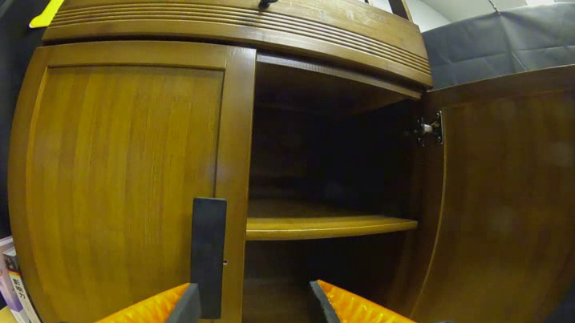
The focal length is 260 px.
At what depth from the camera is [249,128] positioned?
250mm

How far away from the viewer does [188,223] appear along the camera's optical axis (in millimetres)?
230

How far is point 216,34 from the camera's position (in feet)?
0.79

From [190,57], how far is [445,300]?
469mm

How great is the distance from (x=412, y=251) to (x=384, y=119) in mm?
266

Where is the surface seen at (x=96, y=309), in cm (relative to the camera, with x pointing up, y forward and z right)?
(-19.8, 18.6, -21.3)

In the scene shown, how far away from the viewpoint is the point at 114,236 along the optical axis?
0.20 metres

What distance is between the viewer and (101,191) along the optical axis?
0.657 ft

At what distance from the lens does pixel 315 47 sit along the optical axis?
0.28m

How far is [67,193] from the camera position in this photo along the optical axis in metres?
0.18

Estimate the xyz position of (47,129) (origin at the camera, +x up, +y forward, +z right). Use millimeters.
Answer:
(40, 175, -243)

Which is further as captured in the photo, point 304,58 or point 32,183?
point 304,58

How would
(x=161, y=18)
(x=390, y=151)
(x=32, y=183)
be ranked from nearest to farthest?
(x=32, y=183), (x=161, y=18), (x=390, y=151)

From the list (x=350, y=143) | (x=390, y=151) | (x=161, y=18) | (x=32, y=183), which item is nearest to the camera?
(x=32, y=183)

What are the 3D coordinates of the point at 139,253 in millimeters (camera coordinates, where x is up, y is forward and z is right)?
(-107, 211, -145)

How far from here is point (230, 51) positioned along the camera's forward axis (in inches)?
9.64

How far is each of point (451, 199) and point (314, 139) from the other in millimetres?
400

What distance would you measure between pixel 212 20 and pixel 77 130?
200 millimetres

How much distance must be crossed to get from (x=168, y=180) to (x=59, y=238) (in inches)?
5.86

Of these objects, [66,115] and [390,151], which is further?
[390,151]

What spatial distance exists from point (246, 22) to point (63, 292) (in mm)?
423

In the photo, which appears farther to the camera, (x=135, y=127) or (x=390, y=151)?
(x=390, y=151)

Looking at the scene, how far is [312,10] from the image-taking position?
28.4 cm
